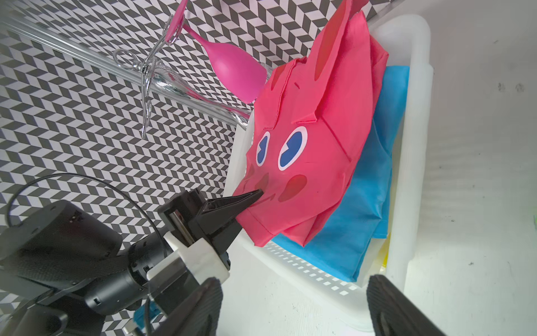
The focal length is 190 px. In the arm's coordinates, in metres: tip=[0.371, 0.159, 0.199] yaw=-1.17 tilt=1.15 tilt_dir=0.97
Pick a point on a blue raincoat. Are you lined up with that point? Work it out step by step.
Blue raincoat: pixel (363, 227)
Spot straight below the gripper: (412, 270)
Error right in the picture ~ -0.010 m
Error up in the picture ~ 0.037 m
Picture right, in the arm's axes = (cos(yaw), sin(yaw)) = (cos(-1.17), sin(-1.17)) = (0.390, -0.921)
Picture up, in the arm's axes = (-sin(yaw), cos(yaw)) = (0.921, 0.390)
Move = error right * picture right + error up * picture up = -0.010 * (0.390, -0.921) + 0.037 * (0.921, 0.390) = (0.030, 0.024) m
Target = tip + move = (0.371, 0.159) + (0.030, 0.024) = (0.401, 0.183) m
Length of the move = sqrt(0.030**2 + 0.024**2) = 0.038 m
Lined up (within 0.02 m)? 0.038 >= 0.02, so no
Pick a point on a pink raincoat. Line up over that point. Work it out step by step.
Pink raincoat: pixel (314, 146)
Spot straight below the gripper: (412, 270)
Error right in the picture ~ -0.012 m
Error up in the picture ~ 0.097 m
Picture right, in the arm's axes = (cos(yaw), sin(yaw)) = (cos(-1.17), sin(-1.17)) = (0.390, -0.921)
Picture up, in the arm's axes = (-sin(yaw), cos(yaw)) = (0.921, 0.390)
Move = error right * picture right + error up * picture up = -0.012 * (0.390, -0.921) + 0.097 * (0.921, 0.390) = (0.085, 0.049) m
Target = tip + move = (0.371, 0.159) + (0.085, 0.049) = (0.456, 0.208) m
Length of the move = sqrt(0.085**2 + 0.049**2) = 0.098 m
Already lined up (within 0.02 m)? 0.098 >= 0.02, so no
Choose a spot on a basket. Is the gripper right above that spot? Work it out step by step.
Basket: pixel (418, 116)
Spot straight below the gripper: (412, 270)
Error right in the picture ~ 0.059 m
Error up in the picture ~ 0.104 m
Picture right, in the arm's axes = (cos(yaw), sin(yaw)) = (cos(-1.17), sin(-1.17)) = (0.390, -0.921)
Picture up, in the arm's axes = (-sin(yaw), cos(yaw)) = (0.921, 0.390)
Move = error right * picture right + error up * picture up = 0.059 * (0.390, -0.921) + 0.104 * (0.921, 0.390) = (0.119, -0.014) m
Target = tip + move = (0.371, 0.159) + (0.119, -0.014) = (0.490, 0.145) m
Length of the move = sqrt(0.119**2 + (-0.014)**2) = 0.120 m
Lined up (within 0.02 m)? 0.120 >= 0.02, so no
